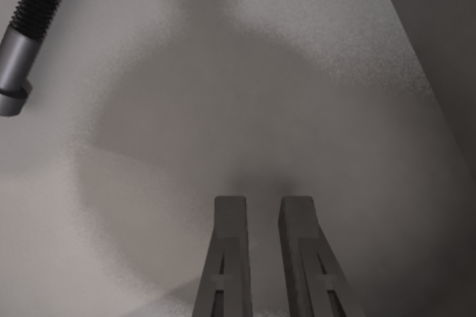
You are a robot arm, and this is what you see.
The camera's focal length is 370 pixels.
[request] how far till the fingertips are even with the bolt
Use centimetres.
[reply] 2.2 centimeters
[request] The point at (x=122, y=32): nearer than 10 centimeters to the end effector's fingertips?
[reply] yep
[request] Estimate how much forward motion is left before the fingertips draw even with the tray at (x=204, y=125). Use centimetres.
[reply] 1.9 centimeters
[request] How far are the pincers' tips from the point at (x=296, y=20)? Use centimetres.
[reply] 4.8 centimeters
[request] In which lateral direction, left or right, does the bolt sit relative to the gripper?
[reply] left
[request] Where does the tray sit laterally compared with the fingertips? Use centimetres.
[reply] left 1.5 centimeters
